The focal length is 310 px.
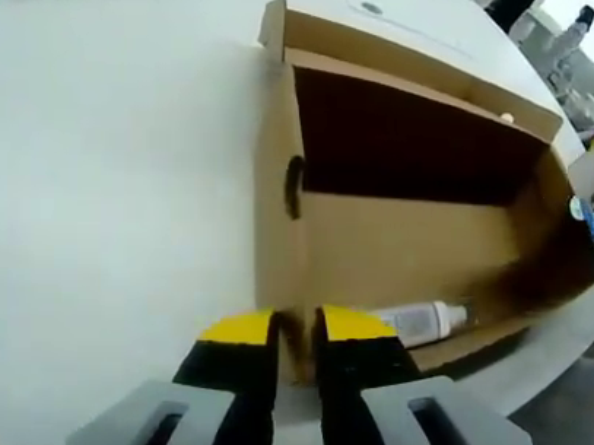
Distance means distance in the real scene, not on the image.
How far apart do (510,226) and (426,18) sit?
1.585 feet

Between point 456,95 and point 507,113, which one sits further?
point 456,95

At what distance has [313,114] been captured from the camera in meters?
0.182

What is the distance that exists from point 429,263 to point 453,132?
0.345 feet

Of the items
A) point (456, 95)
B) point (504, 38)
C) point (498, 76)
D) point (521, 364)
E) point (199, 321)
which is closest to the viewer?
point (199, 321)

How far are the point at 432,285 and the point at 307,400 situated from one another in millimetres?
128

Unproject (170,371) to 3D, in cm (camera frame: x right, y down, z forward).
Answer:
(-7.1, 8.7, 15.0)

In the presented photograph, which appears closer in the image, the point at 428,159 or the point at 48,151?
the point at 48,151

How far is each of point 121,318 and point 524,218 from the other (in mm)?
372

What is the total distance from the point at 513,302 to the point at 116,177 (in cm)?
35.5

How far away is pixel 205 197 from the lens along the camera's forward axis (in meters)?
0.200

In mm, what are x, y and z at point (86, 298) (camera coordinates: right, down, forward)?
(-124, 51, 149)

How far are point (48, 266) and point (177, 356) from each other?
98 millimetres

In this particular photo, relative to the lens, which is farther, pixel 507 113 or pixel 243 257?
pixel 507 113

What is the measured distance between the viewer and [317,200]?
0.224m

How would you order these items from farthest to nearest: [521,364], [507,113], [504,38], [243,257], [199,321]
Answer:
[504,38], [507,113], [521,364], [243,257], [199,321]

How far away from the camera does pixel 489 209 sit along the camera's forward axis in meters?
0.283

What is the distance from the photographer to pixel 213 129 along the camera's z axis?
0.225m

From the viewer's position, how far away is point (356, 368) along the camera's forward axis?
0.252ft

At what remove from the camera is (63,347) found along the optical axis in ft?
0.432

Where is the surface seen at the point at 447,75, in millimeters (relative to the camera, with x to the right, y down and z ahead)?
(194, -181, 325)

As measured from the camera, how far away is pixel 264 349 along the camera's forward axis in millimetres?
88

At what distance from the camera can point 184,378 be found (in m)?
0.072
